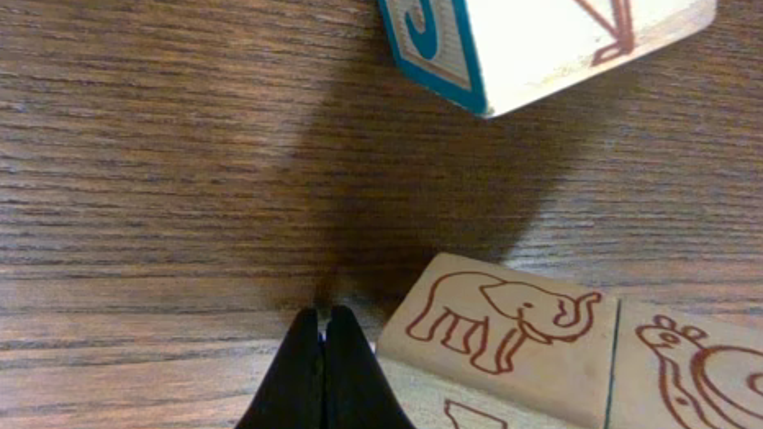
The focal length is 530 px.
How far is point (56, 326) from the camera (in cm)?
8.8
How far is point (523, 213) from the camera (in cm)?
10.3
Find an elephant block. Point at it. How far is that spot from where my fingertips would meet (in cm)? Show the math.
Where the fingertips would meet: pixel (326, 334), depth: about 9.5 cm
Elephant block: pixel (500, 333), depth: about 8.0 cm
Ahead = object depth - fingertip depth = 8.0 - 9.5 = -1.5 cm
Right of the fingertips: about 2.6 cm
Down from the fingertips: about -0.6 cm
Distance = sqrt(ahead^2 + right^2 + down^2) = sqrt((-1.5)^2 + 2.6^2 + (-0.6)^2) = 3.1 cm
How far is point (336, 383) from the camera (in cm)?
6.7
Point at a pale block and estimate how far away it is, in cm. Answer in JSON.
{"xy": [717, 380], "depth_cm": 6.9}
